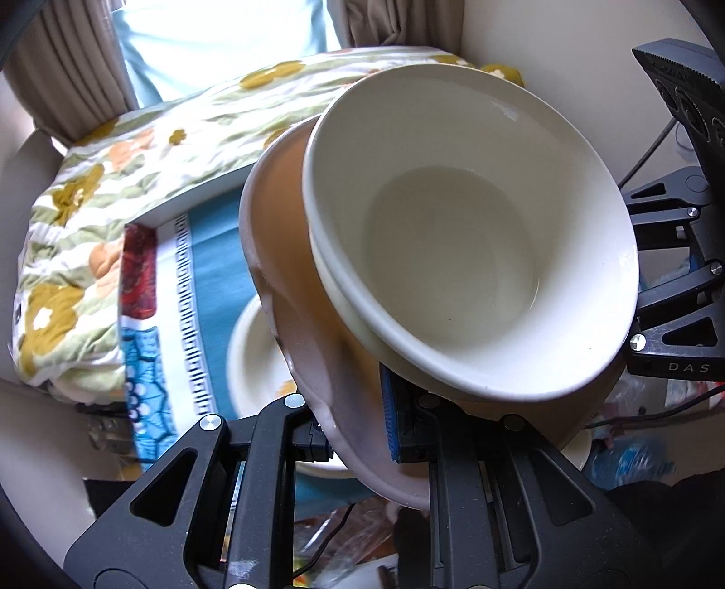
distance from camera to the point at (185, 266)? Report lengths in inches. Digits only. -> 11.7
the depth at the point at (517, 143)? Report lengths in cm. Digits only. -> 9.9
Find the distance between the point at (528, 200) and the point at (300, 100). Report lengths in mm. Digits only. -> 851
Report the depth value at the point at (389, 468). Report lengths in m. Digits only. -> 0.069
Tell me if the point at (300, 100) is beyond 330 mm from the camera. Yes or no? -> yes
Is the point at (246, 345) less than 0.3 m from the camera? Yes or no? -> yes
